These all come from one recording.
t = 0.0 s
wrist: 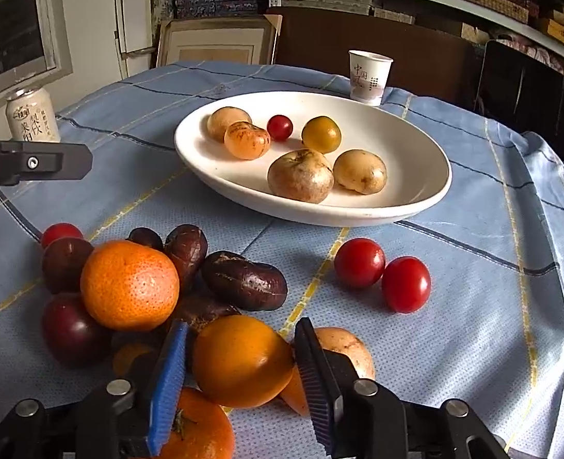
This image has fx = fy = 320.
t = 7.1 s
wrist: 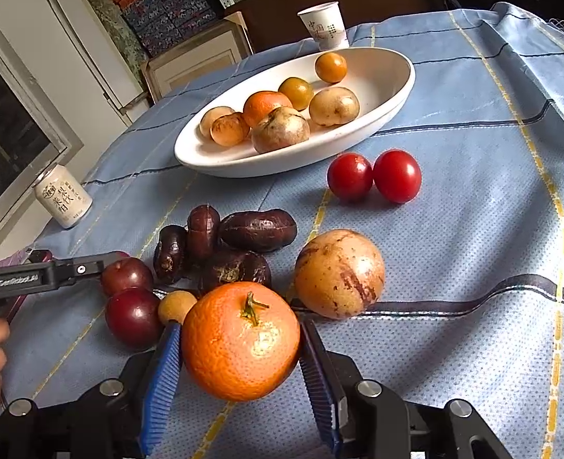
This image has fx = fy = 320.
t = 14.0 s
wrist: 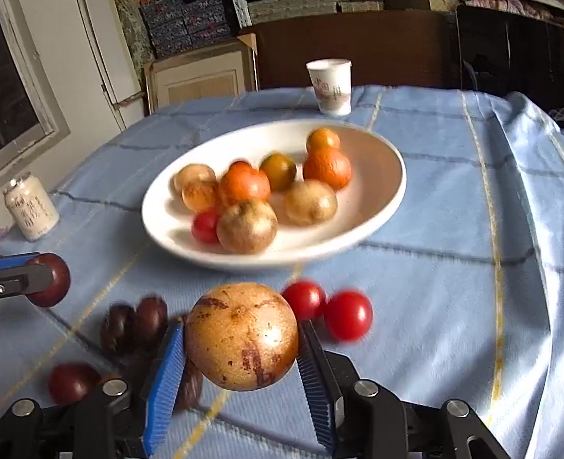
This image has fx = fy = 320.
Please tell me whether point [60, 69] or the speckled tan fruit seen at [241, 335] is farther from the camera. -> Point [60, 69], I'd say.
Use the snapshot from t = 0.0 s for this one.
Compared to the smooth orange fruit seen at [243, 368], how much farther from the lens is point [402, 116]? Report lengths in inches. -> Roughly 14.1 inches farther from the camera.
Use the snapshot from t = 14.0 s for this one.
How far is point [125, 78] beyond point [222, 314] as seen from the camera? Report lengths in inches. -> Something like 51.0 inches.
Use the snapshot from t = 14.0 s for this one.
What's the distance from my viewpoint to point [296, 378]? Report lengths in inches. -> Approximately 6.8 inches.
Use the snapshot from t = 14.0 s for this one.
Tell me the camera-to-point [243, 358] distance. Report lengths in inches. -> I'd say 3.9 inches.
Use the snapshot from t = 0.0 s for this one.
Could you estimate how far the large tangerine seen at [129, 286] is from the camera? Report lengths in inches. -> That's 4.5 inches.
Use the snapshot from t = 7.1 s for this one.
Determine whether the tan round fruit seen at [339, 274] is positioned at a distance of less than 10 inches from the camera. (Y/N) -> Y.
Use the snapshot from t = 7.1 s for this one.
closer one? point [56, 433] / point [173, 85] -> Point [56, 433] is closer.
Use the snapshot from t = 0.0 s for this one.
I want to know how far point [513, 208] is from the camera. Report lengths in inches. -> The camera is 11.2 inches from point [513, 208].
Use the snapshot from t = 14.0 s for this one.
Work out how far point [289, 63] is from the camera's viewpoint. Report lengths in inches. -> The camera is 48.7 inches from point [289, 63].
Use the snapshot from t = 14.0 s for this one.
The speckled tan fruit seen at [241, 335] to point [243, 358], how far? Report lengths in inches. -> Looks like 0.3 inches.
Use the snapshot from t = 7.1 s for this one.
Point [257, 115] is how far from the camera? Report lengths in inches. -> About 10.8 inches.
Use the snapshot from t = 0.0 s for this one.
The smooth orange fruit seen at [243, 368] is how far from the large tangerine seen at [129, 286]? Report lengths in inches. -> approx 2.2 inches
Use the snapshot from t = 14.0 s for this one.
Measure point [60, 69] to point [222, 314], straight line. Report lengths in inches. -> I get 62.2 inches.
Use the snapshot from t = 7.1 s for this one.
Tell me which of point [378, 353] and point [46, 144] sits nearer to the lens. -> Point [378, 353] is closer.
